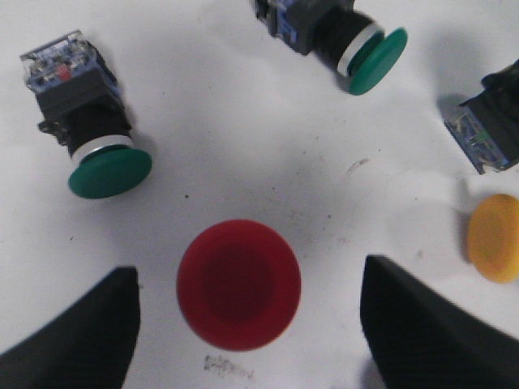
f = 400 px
<question>What would you say the width of the red cap is (m)?</question>
<answer>0.041</answer>
